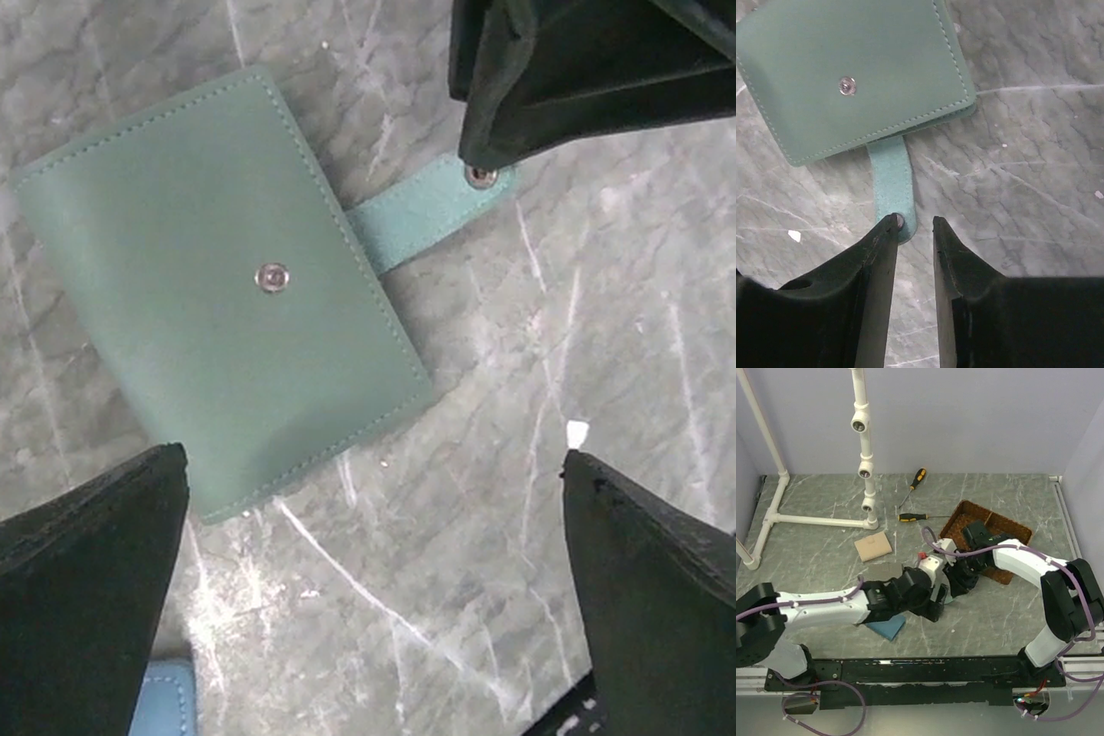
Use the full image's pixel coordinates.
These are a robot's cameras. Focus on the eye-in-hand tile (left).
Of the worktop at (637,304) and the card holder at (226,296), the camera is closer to the card holder.
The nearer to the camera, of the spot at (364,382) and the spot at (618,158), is the spot at (364,382).
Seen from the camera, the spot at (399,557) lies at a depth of 23.5 cm.
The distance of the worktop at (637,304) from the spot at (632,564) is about 17.0 cm.
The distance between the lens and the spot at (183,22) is 21.3 cm.
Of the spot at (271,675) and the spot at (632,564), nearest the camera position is the spot at (632,564).
